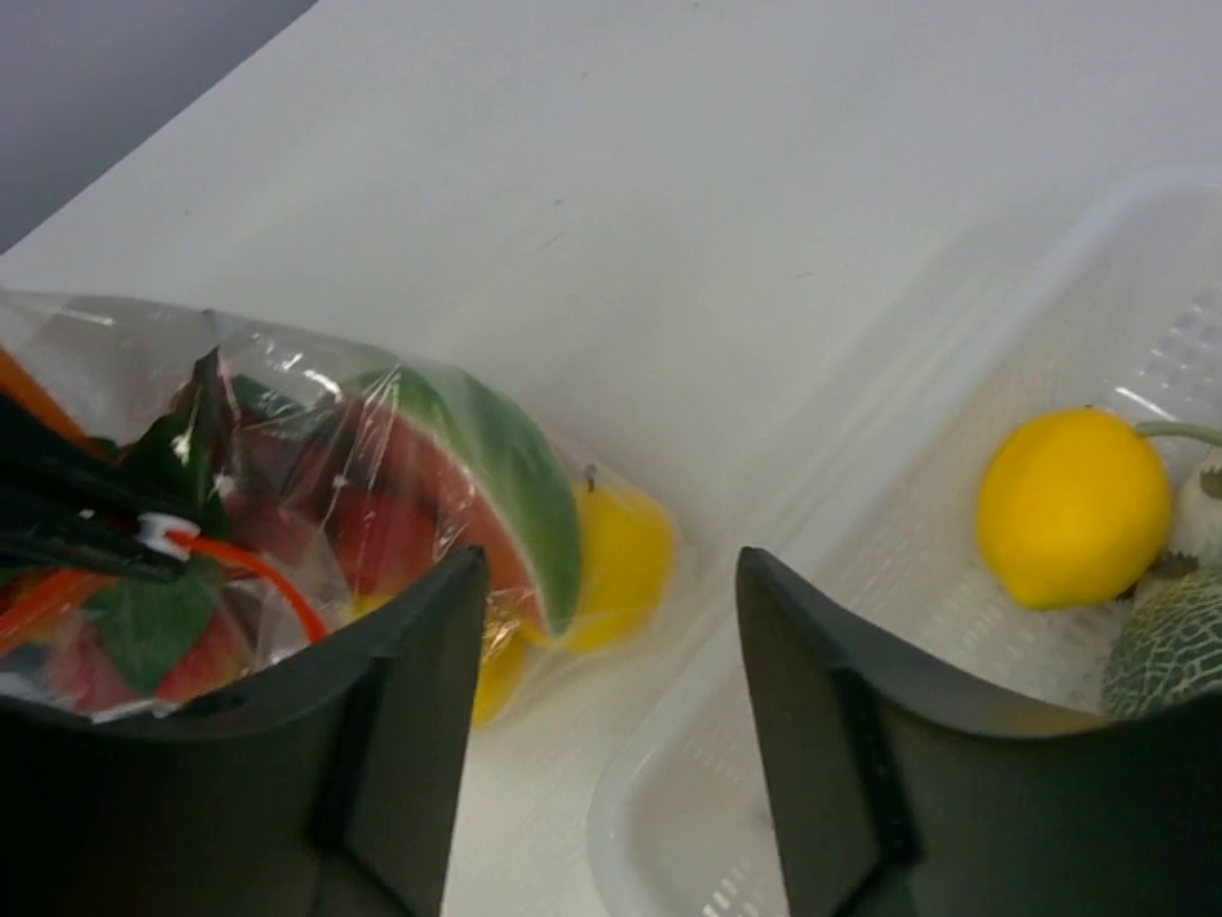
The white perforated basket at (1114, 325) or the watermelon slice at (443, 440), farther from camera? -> the white perforated basket
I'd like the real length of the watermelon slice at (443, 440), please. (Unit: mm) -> 100 mm
